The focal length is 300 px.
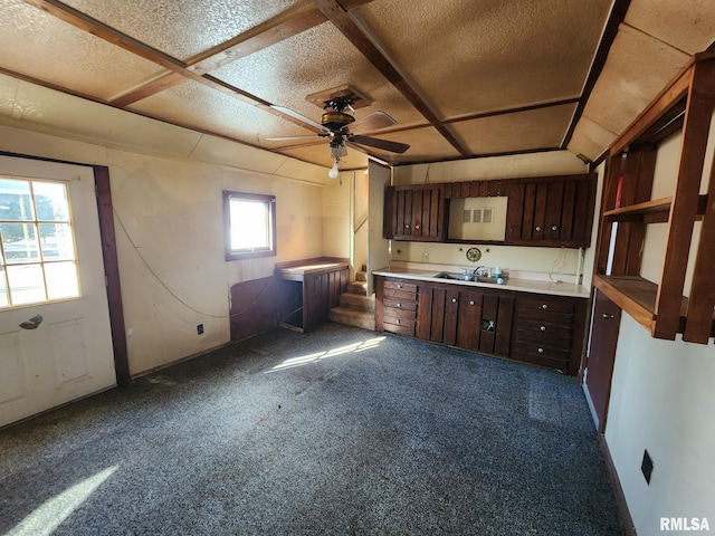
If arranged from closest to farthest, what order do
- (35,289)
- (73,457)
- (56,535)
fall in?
1. (56,535)
2. (73,457)
3. (35,289)

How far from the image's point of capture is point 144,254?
121 inches

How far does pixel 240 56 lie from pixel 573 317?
3.74 metres

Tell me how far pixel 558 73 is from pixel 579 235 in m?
2.21

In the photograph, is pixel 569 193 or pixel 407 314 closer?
pixel 569 193

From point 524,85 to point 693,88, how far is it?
3.99ft

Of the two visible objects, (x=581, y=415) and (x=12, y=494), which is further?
(x=581, y=415)

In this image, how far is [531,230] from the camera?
3.60 metres

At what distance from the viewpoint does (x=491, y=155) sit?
156 inches

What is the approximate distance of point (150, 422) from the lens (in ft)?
7.89

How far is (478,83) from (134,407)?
12.2 ft

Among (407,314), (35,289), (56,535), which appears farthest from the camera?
(407,314)

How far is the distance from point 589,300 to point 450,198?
2.00 meters

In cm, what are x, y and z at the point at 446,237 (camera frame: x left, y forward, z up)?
(-125, 420, 43)

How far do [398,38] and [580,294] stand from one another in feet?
9.95

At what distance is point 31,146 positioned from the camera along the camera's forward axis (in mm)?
2318

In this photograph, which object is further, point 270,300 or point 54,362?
point 270,300

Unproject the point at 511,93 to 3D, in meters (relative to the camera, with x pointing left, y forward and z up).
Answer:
(-1.06, 2.07, 1.21)

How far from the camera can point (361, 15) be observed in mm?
1339

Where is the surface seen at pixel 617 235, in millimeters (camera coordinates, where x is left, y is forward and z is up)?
(-1741, 2002, 221)

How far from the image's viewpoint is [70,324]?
260cm

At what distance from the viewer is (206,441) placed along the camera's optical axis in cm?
220

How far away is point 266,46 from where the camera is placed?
1553 millimetres
